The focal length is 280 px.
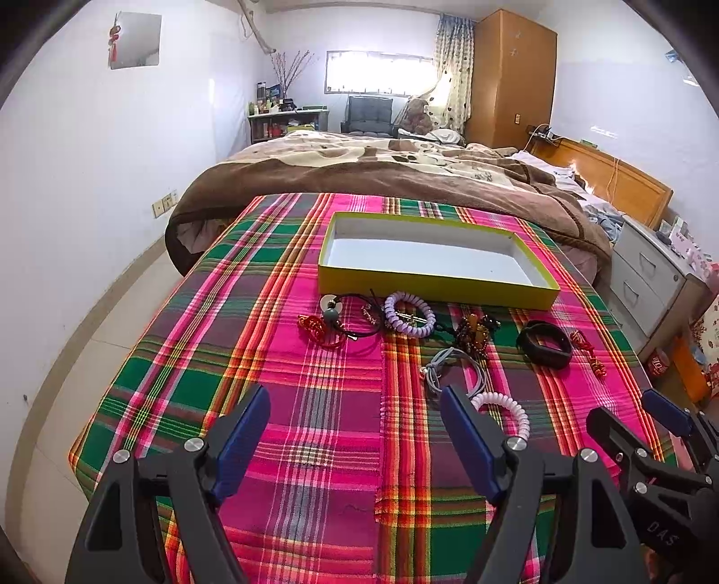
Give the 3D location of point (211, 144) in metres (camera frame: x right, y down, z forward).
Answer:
(-1.131, -1.321, 1.633)

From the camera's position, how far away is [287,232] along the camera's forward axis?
0.39 meters

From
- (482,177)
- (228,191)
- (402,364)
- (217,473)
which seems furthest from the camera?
(482,177)

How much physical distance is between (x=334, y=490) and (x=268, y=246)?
0.31 meters

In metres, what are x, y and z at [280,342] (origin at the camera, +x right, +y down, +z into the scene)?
(-0.066, 0.024, 0.233)

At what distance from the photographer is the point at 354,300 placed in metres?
0.28

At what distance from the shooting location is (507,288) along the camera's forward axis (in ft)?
0.86

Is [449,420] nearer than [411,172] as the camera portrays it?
Yes

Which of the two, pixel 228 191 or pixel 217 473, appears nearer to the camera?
pixel 217 473

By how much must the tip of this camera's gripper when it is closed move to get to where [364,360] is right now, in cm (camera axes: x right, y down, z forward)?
(0.6, 0.2, 9.3)

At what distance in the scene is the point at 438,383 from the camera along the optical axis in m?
0.20

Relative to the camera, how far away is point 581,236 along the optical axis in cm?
75.0

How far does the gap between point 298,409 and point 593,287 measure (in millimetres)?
1270

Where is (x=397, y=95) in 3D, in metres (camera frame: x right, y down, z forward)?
(0.434, -2.335, 2.239)

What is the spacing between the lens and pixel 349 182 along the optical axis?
2.621 ft

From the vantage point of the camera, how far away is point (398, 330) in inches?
9.31

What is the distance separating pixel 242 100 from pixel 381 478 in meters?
2.93

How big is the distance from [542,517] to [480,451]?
137 millimetres

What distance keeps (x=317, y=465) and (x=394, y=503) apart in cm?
5.4

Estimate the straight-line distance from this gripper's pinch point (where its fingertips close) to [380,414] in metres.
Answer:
0.07

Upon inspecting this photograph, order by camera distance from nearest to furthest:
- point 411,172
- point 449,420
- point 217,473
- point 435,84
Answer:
point 217,473 → point 449,420 → point 411,172 → point 435,84

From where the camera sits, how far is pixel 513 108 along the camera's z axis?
1547 millimetres

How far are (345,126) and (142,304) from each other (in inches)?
95.67

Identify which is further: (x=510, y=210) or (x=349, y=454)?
(x=510, y=210)

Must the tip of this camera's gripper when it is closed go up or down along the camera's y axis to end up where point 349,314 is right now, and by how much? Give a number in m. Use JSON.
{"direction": "up", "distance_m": 0.035}

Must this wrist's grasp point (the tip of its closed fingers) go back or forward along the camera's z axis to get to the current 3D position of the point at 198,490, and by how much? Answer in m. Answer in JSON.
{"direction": "back", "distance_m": 0.079}

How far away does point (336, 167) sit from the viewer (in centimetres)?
83.2
